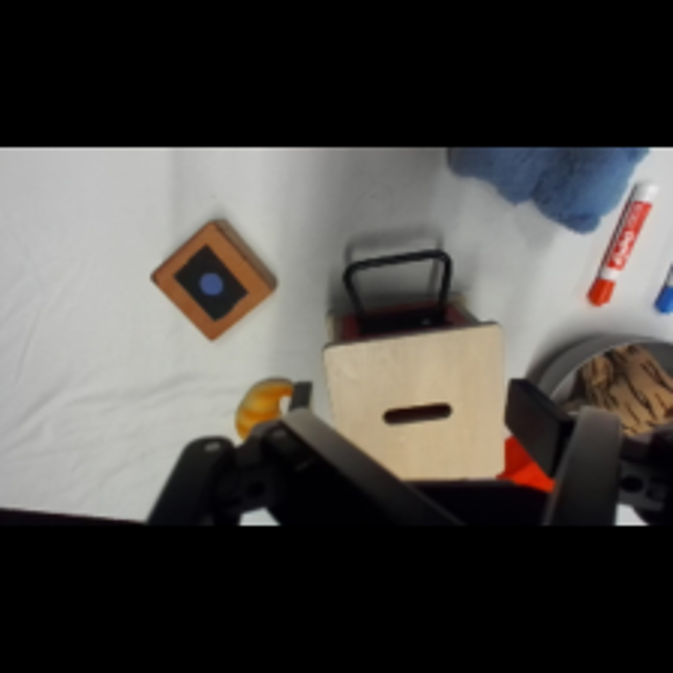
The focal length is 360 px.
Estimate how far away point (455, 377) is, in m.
0.321
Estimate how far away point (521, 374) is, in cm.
44.2
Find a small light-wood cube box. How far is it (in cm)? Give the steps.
Pixel: (214, 277)
Edges: (184, 244), (245, 315)
Apparent size = √((245 − 184)² + (315 − 244)²) = 94 px
Physical size ≈ 9.0 cm
Depth = focal length × physical size / apparent size = 360 × 9.0 / 94 = 34.5 cm
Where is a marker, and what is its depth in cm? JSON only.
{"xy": [644, 193], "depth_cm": 36.2}
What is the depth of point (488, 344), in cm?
31.0
